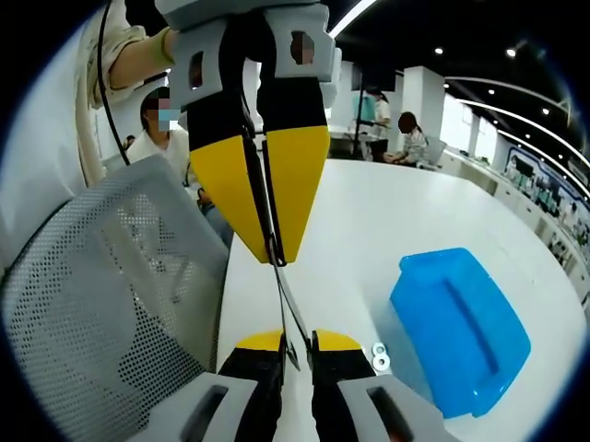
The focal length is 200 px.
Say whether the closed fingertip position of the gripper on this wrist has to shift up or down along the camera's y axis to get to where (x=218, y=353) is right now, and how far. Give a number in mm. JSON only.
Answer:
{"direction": "down", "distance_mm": 38}

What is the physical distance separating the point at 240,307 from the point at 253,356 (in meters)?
0.117

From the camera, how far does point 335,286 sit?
20.4 cm

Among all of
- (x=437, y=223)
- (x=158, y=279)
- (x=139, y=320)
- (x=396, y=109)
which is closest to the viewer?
(x=139, y=320)

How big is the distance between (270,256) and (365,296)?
16.0 centimetres

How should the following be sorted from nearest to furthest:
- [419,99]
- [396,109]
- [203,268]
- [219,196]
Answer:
[219,196], [203,268], [419,99], [396,109]

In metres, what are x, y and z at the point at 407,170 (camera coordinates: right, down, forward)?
(0.435, -0.261, 0.649)

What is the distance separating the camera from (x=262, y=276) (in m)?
0.212

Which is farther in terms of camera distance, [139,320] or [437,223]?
[437,223]

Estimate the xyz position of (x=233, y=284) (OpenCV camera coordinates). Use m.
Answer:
(-0.069, 0.053, 0.200)

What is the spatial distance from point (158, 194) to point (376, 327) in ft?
0.856

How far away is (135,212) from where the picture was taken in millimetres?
141

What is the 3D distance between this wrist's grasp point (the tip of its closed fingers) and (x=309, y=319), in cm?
5.0

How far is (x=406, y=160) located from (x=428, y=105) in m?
2.252

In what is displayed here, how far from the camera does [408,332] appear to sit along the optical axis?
14.9 centimetres

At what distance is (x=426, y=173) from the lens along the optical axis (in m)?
0.669

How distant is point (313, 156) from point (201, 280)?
0.201 meters

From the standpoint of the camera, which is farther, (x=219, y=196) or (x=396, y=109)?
(x=396, y=109)

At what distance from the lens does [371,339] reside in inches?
5.98

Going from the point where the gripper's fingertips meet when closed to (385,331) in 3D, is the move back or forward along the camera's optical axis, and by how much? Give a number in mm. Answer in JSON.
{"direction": "forward", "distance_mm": 31}

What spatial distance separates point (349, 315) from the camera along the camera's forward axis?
175 millimetres

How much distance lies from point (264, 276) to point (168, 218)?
0.414 ft

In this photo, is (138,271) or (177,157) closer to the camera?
(138,271)

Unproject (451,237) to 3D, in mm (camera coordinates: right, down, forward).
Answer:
(298, 1, 288)

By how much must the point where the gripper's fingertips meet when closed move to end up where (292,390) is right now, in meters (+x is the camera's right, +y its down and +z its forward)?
(-0.007, 0.058, -0.010)

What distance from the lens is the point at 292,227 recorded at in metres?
0.063

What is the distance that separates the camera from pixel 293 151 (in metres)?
0.056
